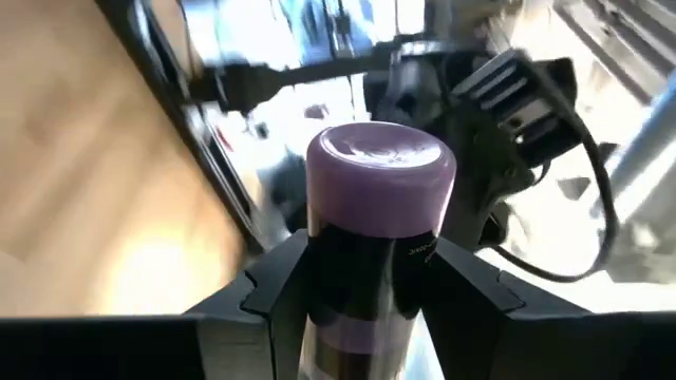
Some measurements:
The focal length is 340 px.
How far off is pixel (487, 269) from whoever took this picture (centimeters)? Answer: 7.7 centimeters.
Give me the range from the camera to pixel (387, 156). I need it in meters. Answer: 0.076 meters.
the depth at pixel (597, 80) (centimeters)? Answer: 277.8 centimeters.
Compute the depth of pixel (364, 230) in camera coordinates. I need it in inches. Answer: 2.9 inches.
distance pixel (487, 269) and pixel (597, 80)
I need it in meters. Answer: 3.527 meters.
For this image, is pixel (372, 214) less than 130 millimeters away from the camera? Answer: Yes.
